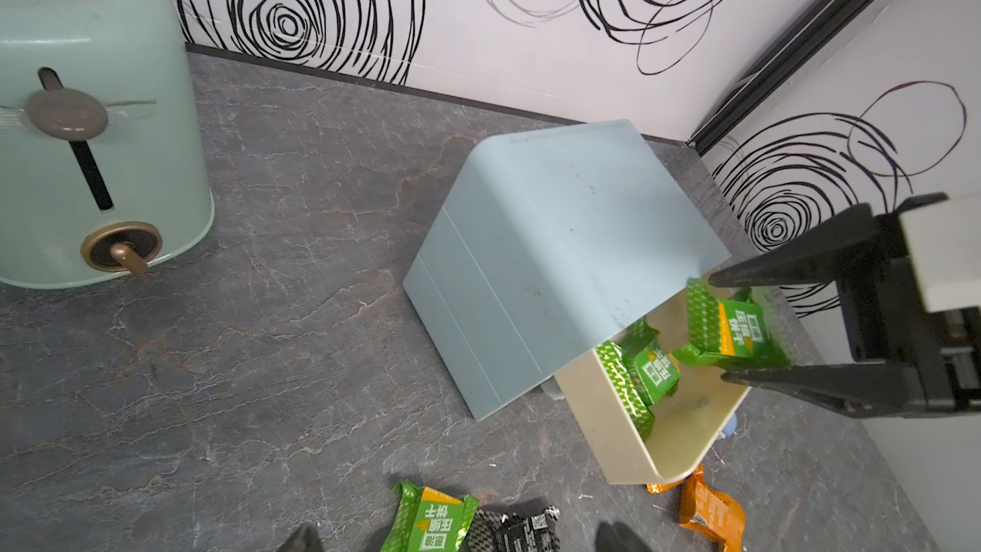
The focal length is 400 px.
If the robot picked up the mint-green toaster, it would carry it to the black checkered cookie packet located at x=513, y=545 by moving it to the right in the frame.
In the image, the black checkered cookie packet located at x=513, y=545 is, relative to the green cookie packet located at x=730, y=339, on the left.
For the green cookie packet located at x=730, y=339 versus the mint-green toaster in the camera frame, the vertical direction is down.
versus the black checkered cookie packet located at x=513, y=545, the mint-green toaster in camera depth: closer
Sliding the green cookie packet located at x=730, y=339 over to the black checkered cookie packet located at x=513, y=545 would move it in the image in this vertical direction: down.
